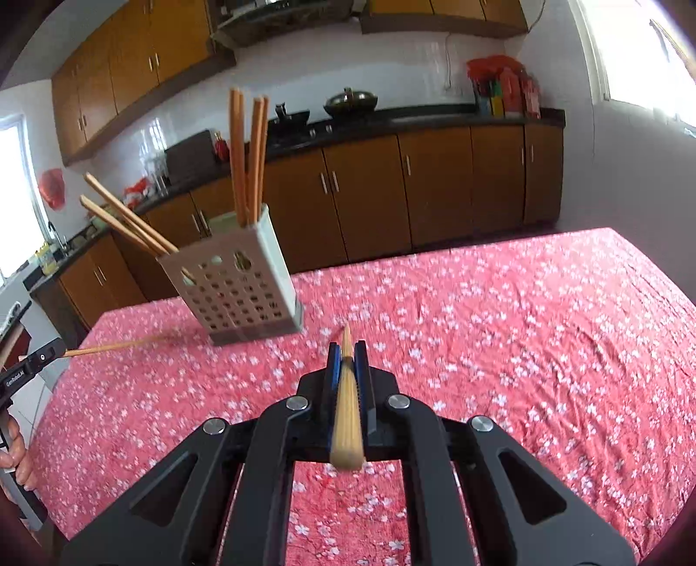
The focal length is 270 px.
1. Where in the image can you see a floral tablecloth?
(x=522, y=331)
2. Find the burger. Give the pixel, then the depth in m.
burger not visible
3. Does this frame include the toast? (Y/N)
N
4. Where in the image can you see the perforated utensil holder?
(x=237, y=288)
